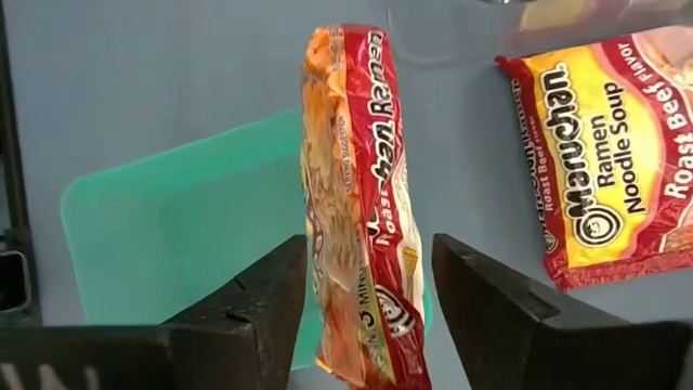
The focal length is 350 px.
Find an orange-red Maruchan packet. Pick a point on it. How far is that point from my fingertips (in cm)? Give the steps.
Where the fingertips would meet: at (377, 253), depth ≈ 10.9 cm
Orange-red Maruchan packet: at (602, 93), depth ≈ 18.1 cm
Ahead = object depth - fingertip depth = 18.1 - 10.9 = 7.2 cm
Right of the fingertips ≈ 12.4 cm
Down from the fingertips ≈ -7.0 cm
Straight-line distance = √(ahead² + right² + down²) = √(7.2² + 12.4² + (-7.0)²) = 16.0 cm
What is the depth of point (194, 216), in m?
0.25
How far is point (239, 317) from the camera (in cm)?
6.0
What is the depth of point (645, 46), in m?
0.18
